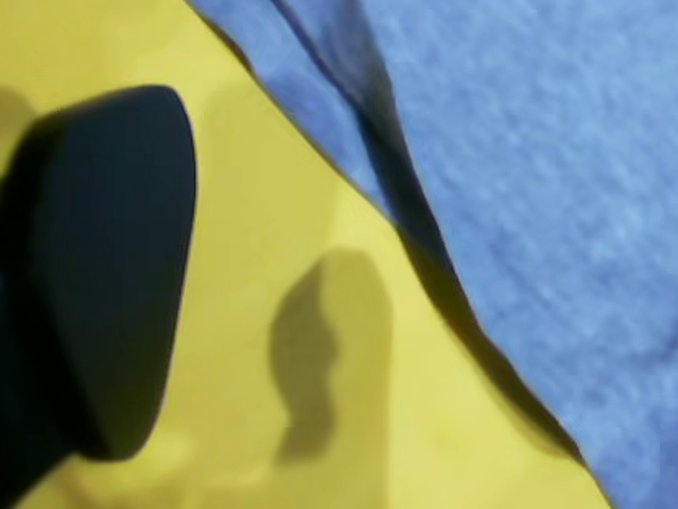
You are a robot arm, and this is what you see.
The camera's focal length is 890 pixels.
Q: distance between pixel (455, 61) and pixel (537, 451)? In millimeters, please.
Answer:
94 mm
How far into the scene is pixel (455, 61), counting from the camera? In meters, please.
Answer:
Roughly 0.201 m from the viewpoint.
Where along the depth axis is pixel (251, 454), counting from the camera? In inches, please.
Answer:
I'd say 7.6 in.
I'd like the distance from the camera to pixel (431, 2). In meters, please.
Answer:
0.200 m or so.
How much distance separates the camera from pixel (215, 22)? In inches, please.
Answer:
Looks like 7.7 in.
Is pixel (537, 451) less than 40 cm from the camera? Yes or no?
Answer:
Yes.
